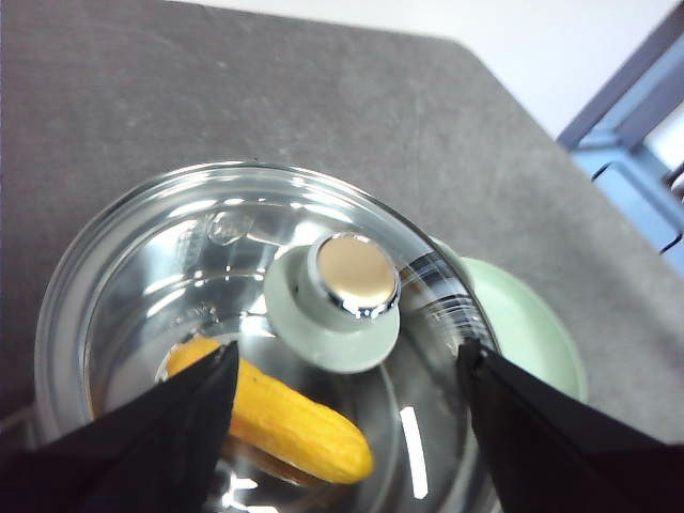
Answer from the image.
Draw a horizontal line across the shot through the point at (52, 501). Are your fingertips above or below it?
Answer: above
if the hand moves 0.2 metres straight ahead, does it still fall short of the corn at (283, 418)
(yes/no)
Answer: no
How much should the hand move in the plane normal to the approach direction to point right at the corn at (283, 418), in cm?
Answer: left by 3.5 centimetres, down by 10.1 centimetres
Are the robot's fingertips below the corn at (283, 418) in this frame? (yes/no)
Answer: no
